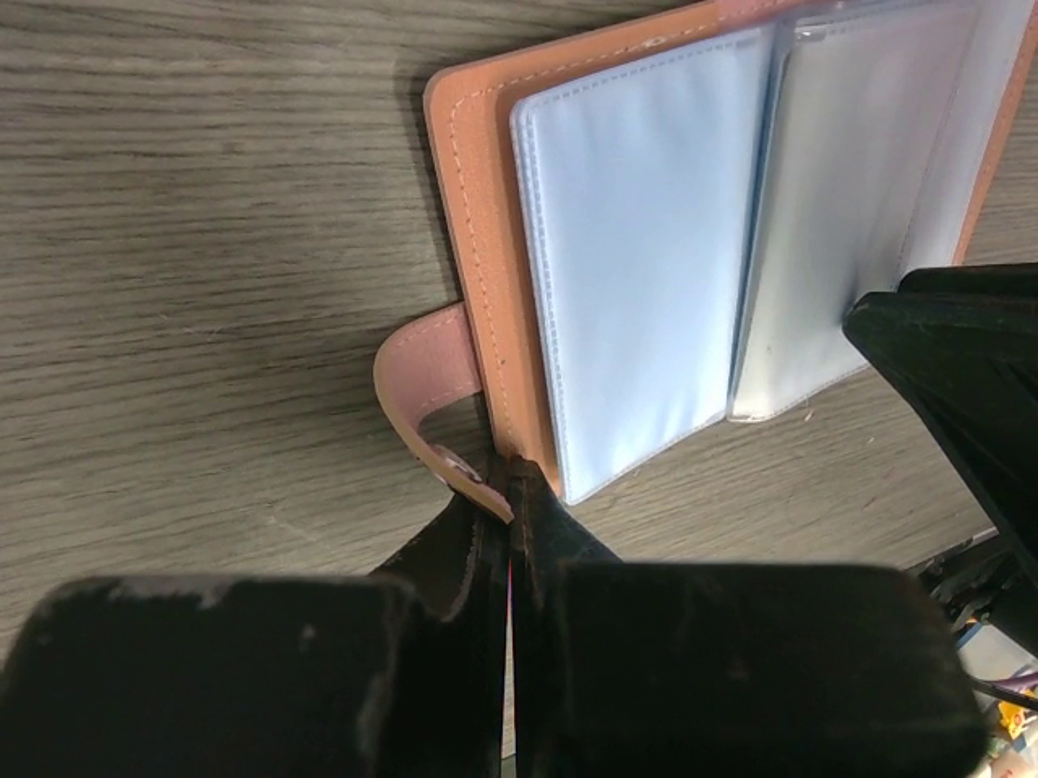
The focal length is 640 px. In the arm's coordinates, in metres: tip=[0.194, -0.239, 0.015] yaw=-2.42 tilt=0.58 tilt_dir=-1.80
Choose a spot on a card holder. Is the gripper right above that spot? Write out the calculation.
Card holder: at (636, 154)
Going straight down, the gripper lands at: (498, 461)
Offset right in the picture ≈ 0.024 m
Offset up in the picture ≈ 0.070 m
Picture right, in the arm's axes = (cos(yaw), sin(yaw)) = (cos(-2.42), sin(-2.42)) = (-0.751, -0.661)
Picture up, in the arm's axes = (-sin(yaw), cos(yaw)) = (0.661, -0.751)
Move = offset right · picture right + offset up · picture up = 0.024 · (-0.751, -0.661) + 0.070 · (0.661, -0.751) = (0.028, -0.068) m
Target = tip + move = (0.194, -0.239) + (0.028, -0.068) = (0.222, -0.307) m
Distance to move = √(0.028² + (-0.068)²) = 0.074 m
Lined up (within 0.02 m)? 0.074 ≥ 0.02, so no
